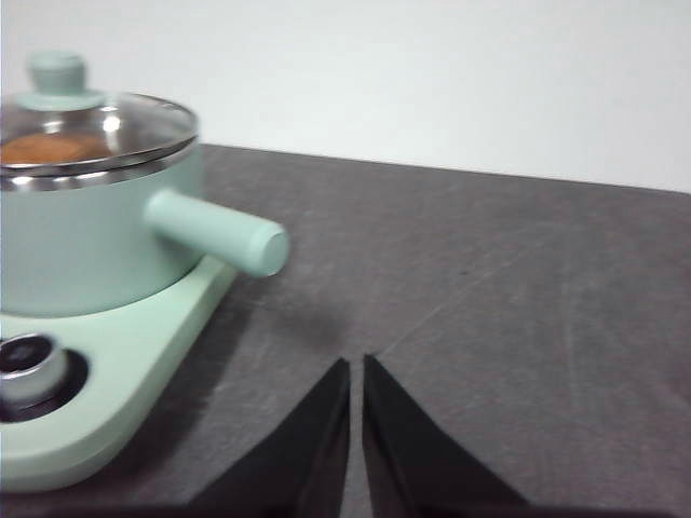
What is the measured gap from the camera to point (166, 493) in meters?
0.255

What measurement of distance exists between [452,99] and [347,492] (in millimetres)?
554

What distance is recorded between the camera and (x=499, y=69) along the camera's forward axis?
0.650 m

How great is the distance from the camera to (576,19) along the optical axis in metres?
0.612

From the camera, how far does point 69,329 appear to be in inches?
10.91

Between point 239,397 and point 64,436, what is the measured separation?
0.111 m

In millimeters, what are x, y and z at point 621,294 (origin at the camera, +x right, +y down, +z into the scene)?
(250, 34, 458)

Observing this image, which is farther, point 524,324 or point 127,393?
point 524,324

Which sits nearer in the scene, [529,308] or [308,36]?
[529,308]

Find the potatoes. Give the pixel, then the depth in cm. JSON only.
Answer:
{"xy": [49, 147], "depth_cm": 28.6}

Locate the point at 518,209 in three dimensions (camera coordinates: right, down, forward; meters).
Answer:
(0.205, -0.059, 0.608)

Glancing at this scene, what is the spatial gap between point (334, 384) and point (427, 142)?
64.0 cm

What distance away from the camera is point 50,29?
68.4 centimetres

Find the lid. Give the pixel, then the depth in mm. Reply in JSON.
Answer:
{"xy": [104, 125], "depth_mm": 299}

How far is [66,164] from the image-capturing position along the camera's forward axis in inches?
9.76

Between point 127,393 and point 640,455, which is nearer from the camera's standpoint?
point 127,393

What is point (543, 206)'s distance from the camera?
624 millimetres

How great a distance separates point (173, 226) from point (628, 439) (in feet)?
1.017

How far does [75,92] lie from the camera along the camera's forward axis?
0.291m
